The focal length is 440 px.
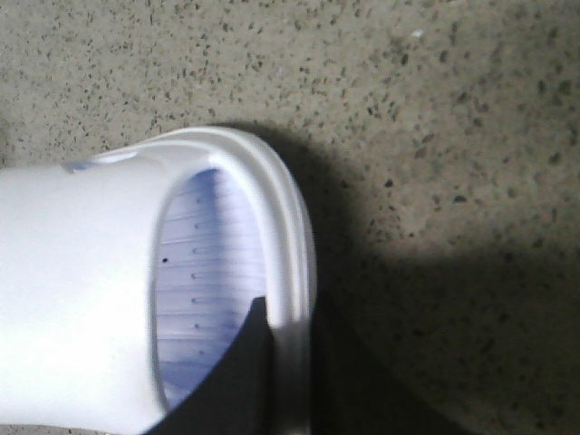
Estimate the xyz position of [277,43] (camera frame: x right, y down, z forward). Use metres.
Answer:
(-0.005, -0.055, 0.149)

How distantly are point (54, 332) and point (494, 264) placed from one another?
0.387 ft

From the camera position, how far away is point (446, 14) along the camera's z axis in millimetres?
118

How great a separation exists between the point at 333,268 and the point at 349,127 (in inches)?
1.69

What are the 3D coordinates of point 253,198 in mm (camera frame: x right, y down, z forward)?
(-10, -3, 114)

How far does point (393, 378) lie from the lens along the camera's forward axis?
0.07m

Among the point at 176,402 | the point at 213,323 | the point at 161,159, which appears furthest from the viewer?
the point at 213,323

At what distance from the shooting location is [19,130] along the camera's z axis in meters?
0.25

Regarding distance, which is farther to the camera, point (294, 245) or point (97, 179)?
point (97, 179)

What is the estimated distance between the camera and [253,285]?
0.14m

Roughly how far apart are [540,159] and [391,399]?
0.07 meters

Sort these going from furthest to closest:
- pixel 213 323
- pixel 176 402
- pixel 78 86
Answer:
pixel 78 86 → pixel 213 323 → pixel 176 402

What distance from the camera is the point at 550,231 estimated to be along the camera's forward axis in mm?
103

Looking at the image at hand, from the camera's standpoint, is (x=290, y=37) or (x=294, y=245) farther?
(x=290, y=37)

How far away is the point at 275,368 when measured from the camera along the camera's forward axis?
10.1cm

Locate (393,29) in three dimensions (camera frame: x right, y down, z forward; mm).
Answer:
(28, -50, 126)

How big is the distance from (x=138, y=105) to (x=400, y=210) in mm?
126

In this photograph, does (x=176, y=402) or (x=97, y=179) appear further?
(x=97, y=179)

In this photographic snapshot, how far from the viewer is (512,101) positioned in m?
0.11

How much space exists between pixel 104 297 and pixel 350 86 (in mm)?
91

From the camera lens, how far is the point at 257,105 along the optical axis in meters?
0.15

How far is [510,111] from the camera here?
0.11 metres

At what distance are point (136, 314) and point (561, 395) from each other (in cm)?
10.3
